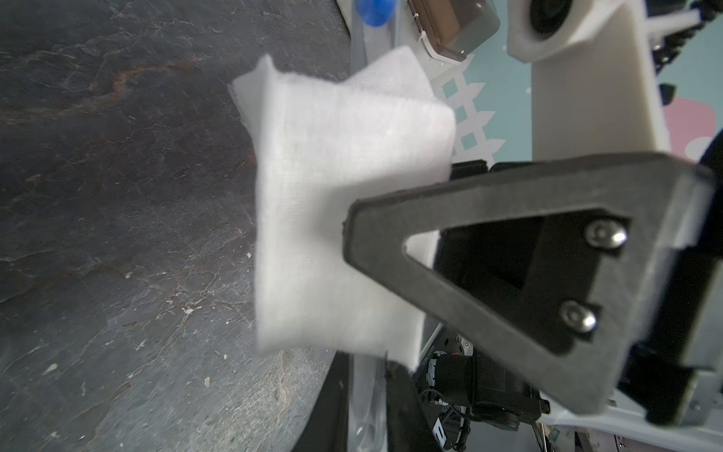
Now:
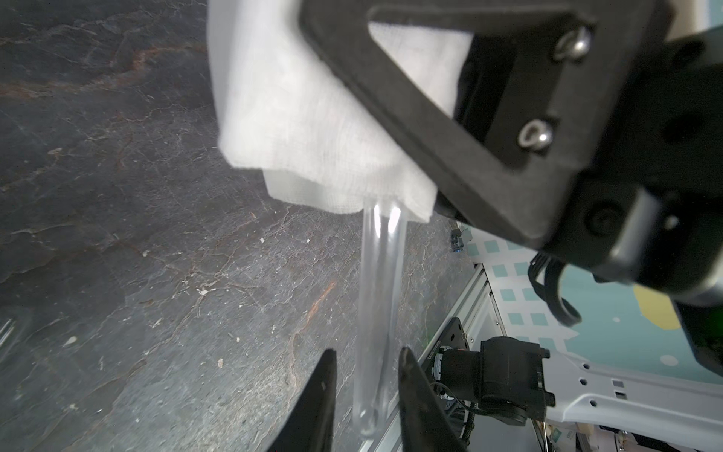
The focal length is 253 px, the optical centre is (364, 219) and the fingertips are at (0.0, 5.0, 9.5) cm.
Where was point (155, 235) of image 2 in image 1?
[138, 257]
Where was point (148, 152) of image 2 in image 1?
[129, 173]
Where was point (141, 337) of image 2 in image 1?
[125, 360]
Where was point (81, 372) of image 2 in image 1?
[63, 399]
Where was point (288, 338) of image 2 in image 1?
[277, 352]
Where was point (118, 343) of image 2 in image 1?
[101, 367]
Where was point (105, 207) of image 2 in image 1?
[86, 231]
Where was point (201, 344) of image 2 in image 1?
[187, 364]
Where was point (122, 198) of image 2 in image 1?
[104, 221]
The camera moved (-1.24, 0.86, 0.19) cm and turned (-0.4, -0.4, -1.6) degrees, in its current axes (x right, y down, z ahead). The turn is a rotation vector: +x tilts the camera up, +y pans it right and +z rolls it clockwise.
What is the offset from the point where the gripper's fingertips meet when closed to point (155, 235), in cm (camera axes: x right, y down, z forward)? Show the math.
In image 1: (138, 257)
Lens distortion: small
Without the rotation = (138, 257) rotated by (0.4, 0.4, 1.6) degrees = (140, 249)
Parallax in x = 140 − 155 = -15 px
Pixels from centre = 140 − 364 = -224 px
Depth = (focal length × move right − pixels from centre × move ahead) / parallax = (253 × (-1.24) − (-224) × 0.19) / (-15) = (-313.72 − (-42.56)) / (-15) = -271.16 / (-15) = 18.1 cm
Right of the camera = (x − centre x) × depth / focal length = (155 − 364) × 18.1 / 253 = -15.0 cm
Down from the camera = (y − centre y) × depth / focal length = (235 − 219) × 18.1 / 253 = 1.1 cm
From the fingertips = (right, down, depth) − fingertips = (-15.0, 1.1, 18.1) − (0.0, 5.0, 9.5) = (-15.0, -3.9, 8.6) cm
Between the fingers? no
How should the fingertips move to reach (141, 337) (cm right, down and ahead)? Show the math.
In image 1: (125, 360)
Lens distortion: small
Without the rotation = (125, 360) rotated by (0.4, 0.4, 1.6) degrees = (125, 350)
Parallax in x = 125 − 141 = -16 px
Pixels from centre = 125 − 364 = -239 px
Depth = (focal length × move right − pixels from centre × move ahead) / parallax = (253 × (-1.24) − (-239) × 0.19) / (-16) = (-313.72 − (-45.41)) / (-16) = -268.31 / (-16) = 16.8 cm
Right of the camera ≈ -14.8 cm
Down from the camera ≈ 7.3 cm
From the fingertips = (right, down, depth) − fingertips = (-14.8, 7.3, 16.8) − (0.0, 5.0, 9.5) = (-14.8, 2.3, 7.3) cm
Between the fingers? no
